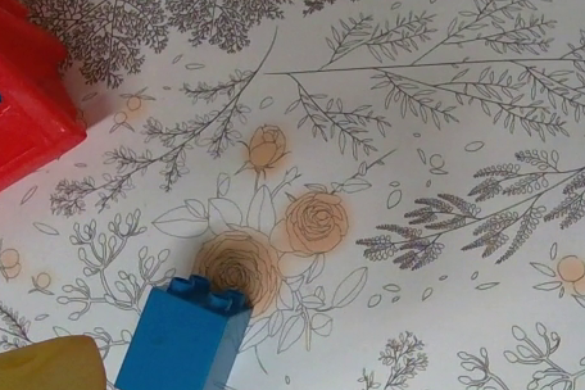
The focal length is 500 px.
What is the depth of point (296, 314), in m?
0.21
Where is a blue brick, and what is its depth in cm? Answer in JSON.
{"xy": [184, 348], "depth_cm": 17.9}
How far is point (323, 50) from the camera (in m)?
0.22
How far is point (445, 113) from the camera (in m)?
0.21
